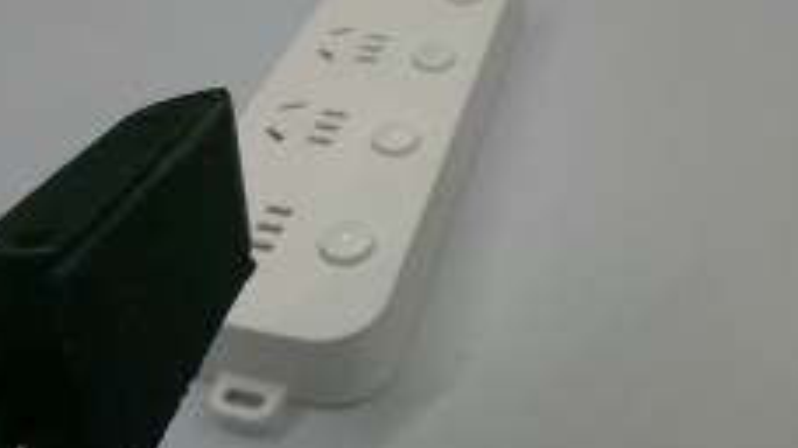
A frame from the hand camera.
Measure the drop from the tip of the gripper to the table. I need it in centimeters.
11.8 cm
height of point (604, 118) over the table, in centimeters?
0.0 cm
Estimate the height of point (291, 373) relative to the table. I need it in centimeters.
1.6 cm
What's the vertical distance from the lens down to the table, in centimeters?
19.0 cm
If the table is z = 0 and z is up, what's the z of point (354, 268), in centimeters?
3.1 cm
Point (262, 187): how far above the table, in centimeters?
3.2 cm
